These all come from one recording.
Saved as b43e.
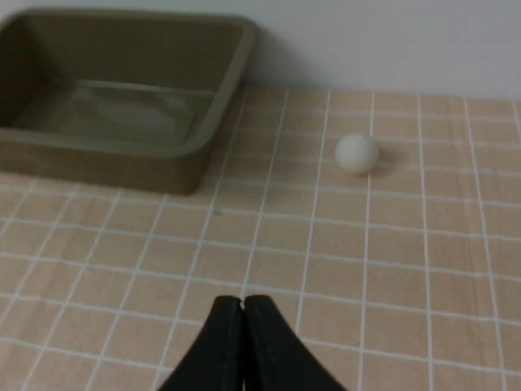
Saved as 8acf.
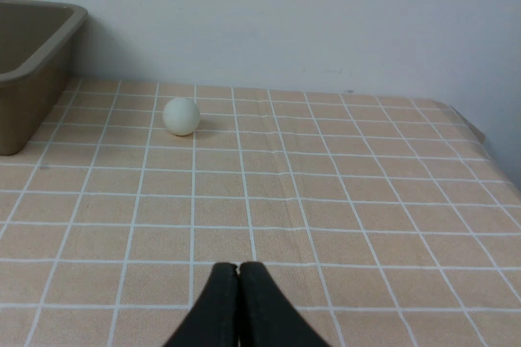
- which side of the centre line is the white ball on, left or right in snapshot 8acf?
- left
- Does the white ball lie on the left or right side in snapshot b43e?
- right
